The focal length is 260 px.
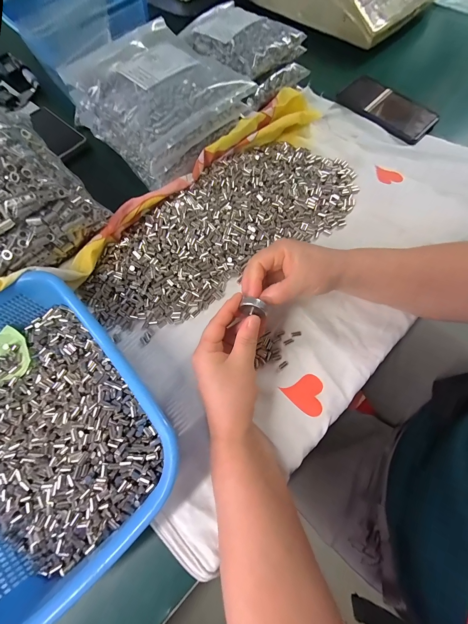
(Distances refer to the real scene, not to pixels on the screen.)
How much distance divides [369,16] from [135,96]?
496mm

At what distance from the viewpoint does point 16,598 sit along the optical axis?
0.218 metres

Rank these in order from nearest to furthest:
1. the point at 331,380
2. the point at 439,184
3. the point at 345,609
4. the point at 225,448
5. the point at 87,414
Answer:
1. the point at 225,448
2. the point at 87,414
3. the point at 331,380
4. the point at 345,609
5. the point at 439,184

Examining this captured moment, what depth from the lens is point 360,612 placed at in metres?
0.310

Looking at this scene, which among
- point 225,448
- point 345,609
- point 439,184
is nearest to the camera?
point 225,448

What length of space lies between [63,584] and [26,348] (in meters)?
0.232

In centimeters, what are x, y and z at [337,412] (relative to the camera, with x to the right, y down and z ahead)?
(11.4, 11.1, 28.7)

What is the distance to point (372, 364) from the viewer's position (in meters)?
0.305

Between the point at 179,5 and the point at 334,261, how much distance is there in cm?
80.6

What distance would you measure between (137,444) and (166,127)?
0.379 m

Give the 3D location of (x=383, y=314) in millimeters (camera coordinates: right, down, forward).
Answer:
(183, 4, 318)

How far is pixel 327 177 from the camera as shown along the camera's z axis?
0.406 m

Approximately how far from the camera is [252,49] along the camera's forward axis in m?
0.391

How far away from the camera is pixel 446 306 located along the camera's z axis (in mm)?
277

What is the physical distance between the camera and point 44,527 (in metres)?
0.236

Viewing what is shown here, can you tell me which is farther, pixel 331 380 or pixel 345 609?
pixel 345 609

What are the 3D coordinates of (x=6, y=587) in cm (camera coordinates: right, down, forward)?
(-19.3, 23.4, 22.1)

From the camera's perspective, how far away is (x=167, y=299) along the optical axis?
1.134 feet

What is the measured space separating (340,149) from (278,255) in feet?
0.997

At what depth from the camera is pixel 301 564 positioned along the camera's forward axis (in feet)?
0.678

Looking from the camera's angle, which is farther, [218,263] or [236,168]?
[236,168]

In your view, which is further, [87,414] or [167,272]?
[167,272]
